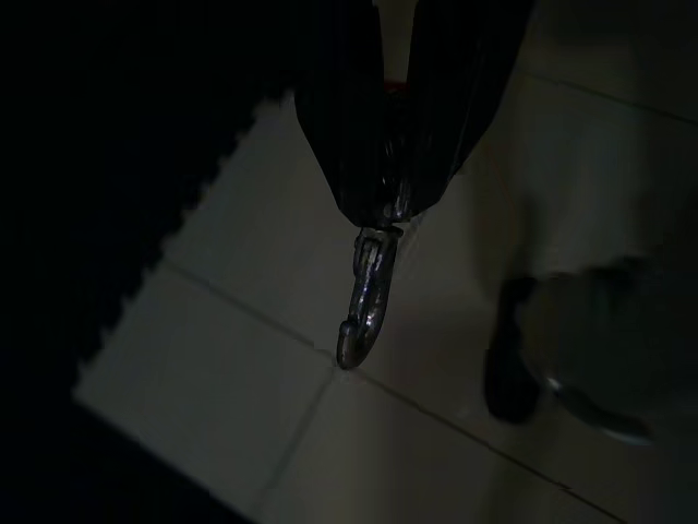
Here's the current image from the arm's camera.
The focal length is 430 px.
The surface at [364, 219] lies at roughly 90 millimeters from the camera.
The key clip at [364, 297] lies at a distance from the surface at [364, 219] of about 19 millimeters.
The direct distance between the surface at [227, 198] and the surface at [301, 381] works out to 355 millimeters.
